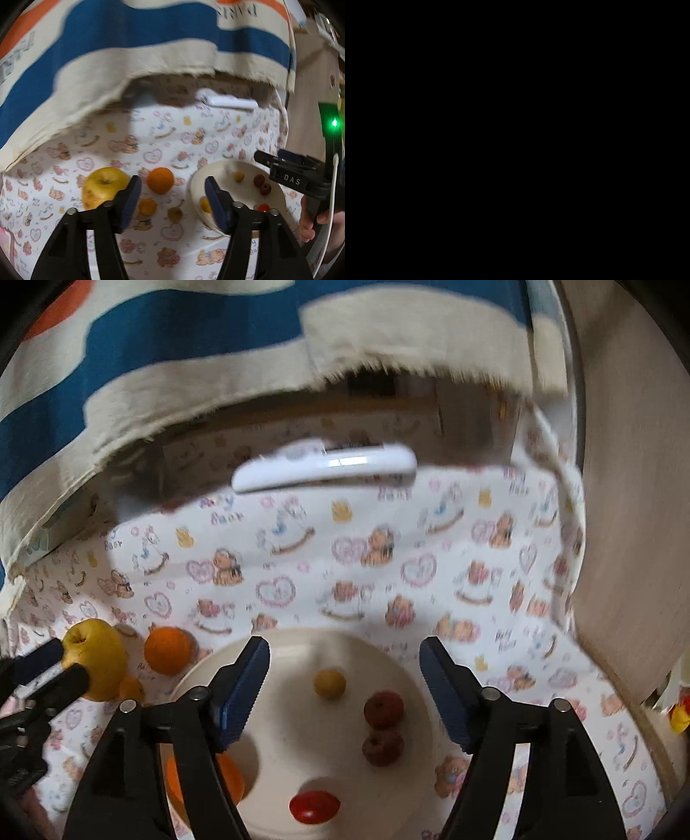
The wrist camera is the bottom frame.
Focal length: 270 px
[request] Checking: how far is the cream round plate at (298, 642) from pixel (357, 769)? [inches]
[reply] About 4.6 inches, straight-line.
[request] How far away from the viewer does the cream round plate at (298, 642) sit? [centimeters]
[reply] 22.0 centimeters, roughly.
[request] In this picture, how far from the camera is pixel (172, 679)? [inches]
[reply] It's 8.2 inches away.
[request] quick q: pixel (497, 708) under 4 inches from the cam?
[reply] yes
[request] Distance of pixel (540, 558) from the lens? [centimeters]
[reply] Roughly 24.1 centimeters.
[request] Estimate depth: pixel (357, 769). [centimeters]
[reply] 13.6 centimeters from the camera.
